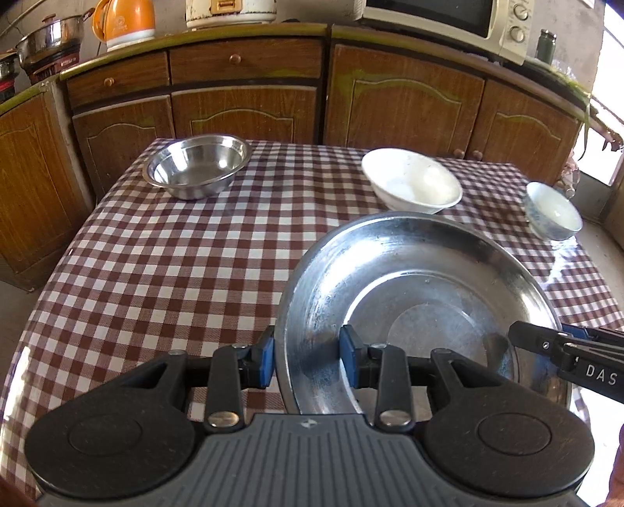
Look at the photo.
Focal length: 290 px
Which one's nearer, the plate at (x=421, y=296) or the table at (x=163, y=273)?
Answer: plate
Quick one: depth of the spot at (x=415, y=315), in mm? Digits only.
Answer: 177
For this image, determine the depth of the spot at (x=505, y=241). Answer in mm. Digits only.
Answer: 379
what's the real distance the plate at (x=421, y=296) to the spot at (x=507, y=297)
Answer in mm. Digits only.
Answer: 73
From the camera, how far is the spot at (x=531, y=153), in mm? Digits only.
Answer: 597
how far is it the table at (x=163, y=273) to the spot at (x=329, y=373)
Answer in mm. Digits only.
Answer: 233
